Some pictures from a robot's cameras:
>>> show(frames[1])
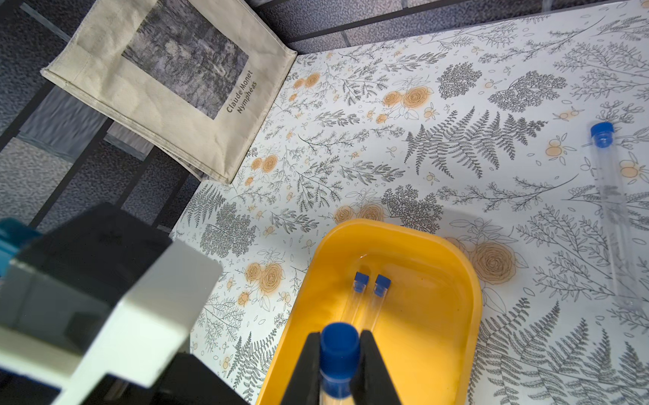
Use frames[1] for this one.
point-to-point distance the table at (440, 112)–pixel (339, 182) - 17.3cm
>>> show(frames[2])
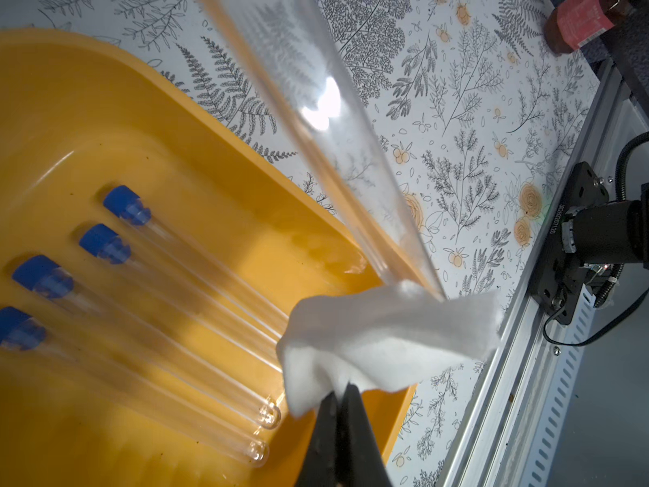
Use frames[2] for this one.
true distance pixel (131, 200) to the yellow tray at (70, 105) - 4.8cm
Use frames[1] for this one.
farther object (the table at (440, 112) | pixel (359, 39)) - pixel (359, 39)
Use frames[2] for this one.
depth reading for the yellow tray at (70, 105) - 14.1cm
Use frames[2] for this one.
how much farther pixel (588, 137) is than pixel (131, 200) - 20.9cm
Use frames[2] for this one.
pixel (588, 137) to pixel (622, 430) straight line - 36.5cm
